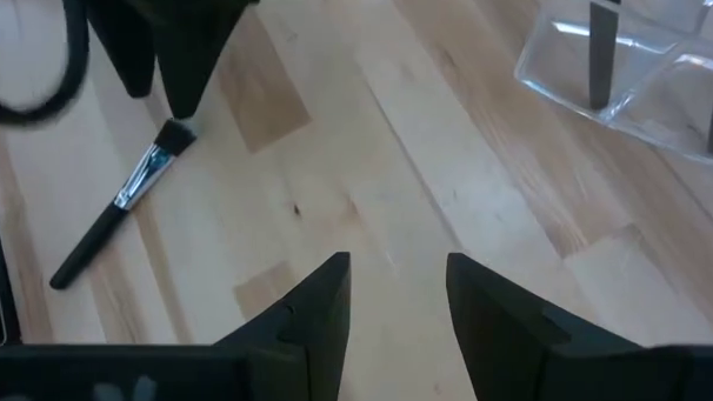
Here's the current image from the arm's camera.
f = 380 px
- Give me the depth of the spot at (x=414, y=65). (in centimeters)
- 24.6cm
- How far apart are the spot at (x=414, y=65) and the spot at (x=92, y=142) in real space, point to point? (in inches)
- 9.2in
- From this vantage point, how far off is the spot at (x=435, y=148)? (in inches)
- 9.1in
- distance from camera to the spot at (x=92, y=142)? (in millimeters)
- 275mm
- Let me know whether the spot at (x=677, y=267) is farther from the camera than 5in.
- yep
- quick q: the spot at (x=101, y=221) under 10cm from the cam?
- nope
